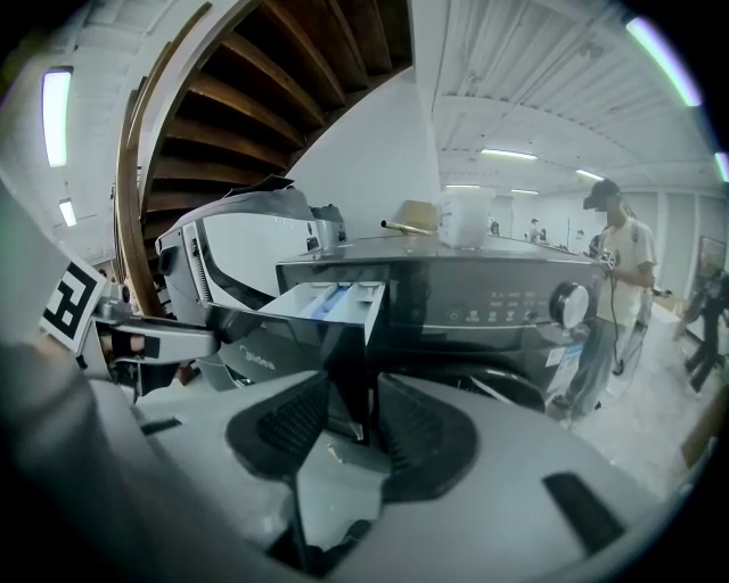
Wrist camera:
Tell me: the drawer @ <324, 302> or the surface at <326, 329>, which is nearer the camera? The surface at <326, 329>
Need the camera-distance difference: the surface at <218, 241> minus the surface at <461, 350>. 8.4 inches
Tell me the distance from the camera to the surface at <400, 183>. 55.5 inches
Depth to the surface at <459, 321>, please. 8.1 inches
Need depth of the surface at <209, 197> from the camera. 41.9 inches
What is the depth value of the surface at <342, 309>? 7.6 inches
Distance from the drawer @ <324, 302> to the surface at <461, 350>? 8.0 inches
